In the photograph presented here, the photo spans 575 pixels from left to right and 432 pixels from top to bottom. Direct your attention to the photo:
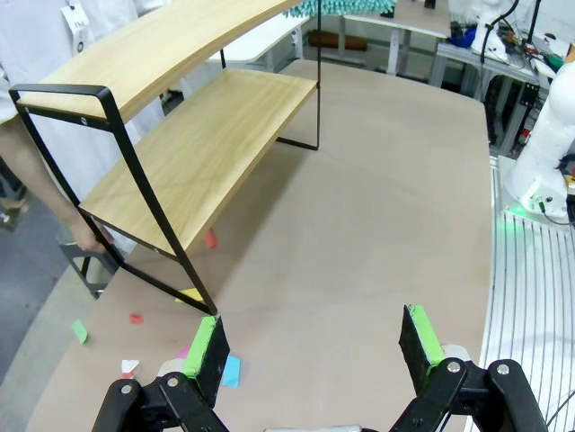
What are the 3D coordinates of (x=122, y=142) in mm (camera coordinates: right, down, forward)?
(-122, -57, 209)

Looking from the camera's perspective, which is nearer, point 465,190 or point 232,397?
point 232,397

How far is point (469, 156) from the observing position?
661mm

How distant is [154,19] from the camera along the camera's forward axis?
0.343m

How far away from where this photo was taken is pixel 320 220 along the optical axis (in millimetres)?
565

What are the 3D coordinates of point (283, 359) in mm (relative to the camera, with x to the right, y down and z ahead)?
(-11, 189, 420)

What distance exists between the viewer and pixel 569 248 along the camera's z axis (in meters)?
0.652

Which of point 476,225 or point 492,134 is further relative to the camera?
point 492,134

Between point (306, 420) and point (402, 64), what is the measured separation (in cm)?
317.2

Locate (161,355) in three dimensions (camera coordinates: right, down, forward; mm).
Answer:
(-190, 195, 423)

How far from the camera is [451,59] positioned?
2.525m

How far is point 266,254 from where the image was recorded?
52.7cm

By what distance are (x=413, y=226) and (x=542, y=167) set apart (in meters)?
0.452

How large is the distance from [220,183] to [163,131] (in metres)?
0.170

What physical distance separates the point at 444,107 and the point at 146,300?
842 mm

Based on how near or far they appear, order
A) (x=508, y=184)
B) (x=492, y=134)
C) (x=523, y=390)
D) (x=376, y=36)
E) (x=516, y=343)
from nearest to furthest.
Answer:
(x=523, y=390) < (x=516, y=343) < (x=508, y=184) < (x=492, y=134) < (x=376, y=36)

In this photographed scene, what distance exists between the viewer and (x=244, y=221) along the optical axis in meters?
0.570

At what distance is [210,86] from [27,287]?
1.782 meters

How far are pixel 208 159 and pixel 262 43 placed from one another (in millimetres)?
862

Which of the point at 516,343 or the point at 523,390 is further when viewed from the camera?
the point at 516,343

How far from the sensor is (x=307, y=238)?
542mm

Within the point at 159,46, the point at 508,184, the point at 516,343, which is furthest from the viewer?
the point at 508,184

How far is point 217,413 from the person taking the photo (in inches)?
14.68
